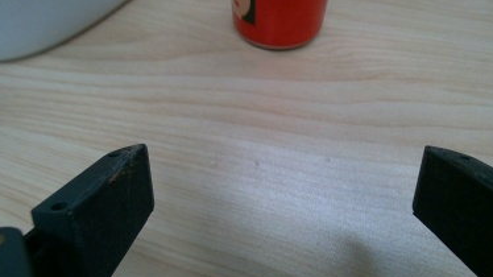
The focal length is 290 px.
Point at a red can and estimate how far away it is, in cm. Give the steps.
Location: (278, 13)
Edge pixels: (233, 19), (322, 19)
Apparent size = 322 − 233 = 89 px
Physical size ≈ 5.0 cm
Depth = focal length × physical size ÷ apparent size = 290 × 5.0 ÷ 89 = 16.3 cm
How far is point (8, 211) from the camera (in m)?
0.120
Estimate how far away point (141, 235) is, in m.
0.115
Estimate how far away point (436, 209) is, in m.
0.080
